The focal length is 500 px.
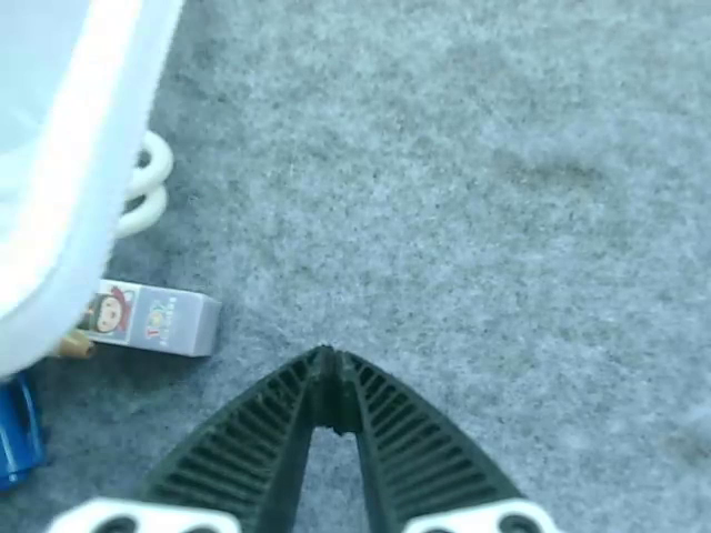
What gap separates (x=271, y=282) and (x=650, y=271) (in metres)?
0.111

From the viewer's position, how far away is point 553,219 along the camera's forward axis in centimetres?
15.1

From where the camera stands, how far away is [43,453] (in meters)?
0.134

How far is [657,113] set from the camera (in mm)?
159

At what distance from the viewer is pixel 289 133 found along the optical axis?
0.514 ft

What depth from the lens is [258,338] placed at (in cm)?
14.2

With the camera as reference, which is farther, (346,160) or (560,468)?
(346,160)

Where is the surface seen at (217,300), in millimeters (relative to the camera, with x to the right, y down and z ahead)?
(-43, 10, 144)

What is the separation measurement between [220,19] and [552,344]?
147 millimetres

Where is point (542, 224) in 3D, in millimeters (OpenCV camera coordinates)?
(52, -13, 150)

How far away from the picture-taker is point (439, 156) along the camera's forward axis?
0.155m

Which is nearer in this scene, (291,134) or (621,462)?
(621,462)

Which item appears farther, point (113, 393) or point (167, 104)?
point (167, 104)

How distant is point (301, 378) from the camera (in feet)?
0.382

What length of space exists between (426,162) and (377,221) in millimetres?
24

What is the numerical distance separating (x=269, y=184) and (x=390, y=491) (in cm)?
9.9

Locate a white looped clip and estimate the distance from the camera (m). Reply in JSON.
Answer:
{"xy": [146, 183], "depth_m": 0.143}

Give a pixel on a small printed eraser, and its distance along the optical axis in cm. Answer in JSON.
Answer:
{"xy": [157, 319], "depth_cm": 13.0}

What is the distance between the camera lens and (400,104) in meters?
0.159
